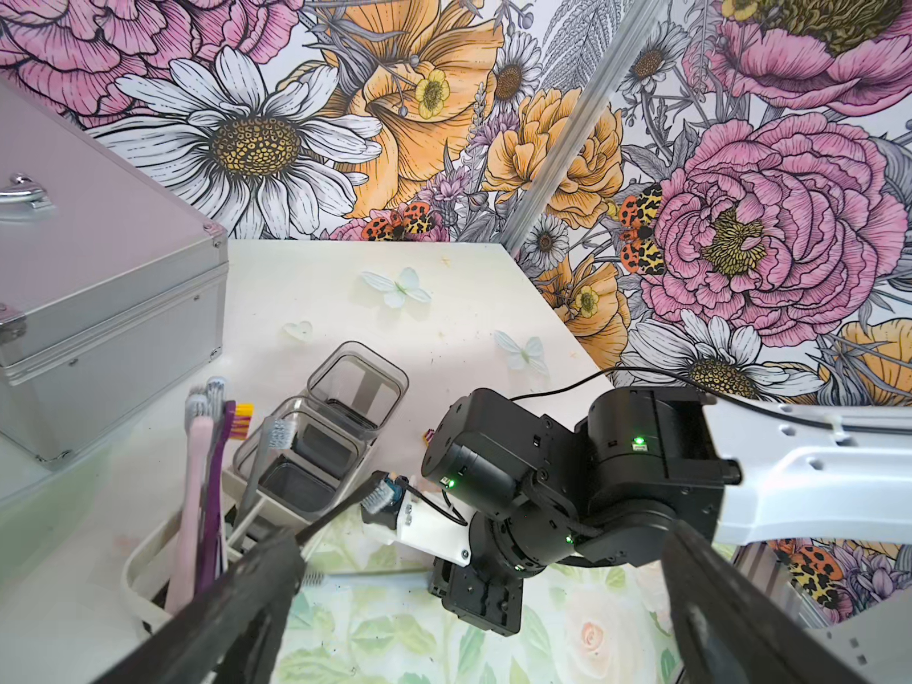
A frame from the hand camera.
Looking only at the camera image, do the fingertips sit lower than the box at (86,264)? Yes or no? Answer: yes
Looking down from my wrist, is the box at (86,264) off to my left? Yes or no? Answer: yes
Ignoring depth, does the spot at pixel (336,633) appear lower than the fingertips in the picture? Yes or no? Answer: yes
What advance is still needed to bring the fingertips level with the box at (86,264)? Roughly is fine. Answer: 19 cm
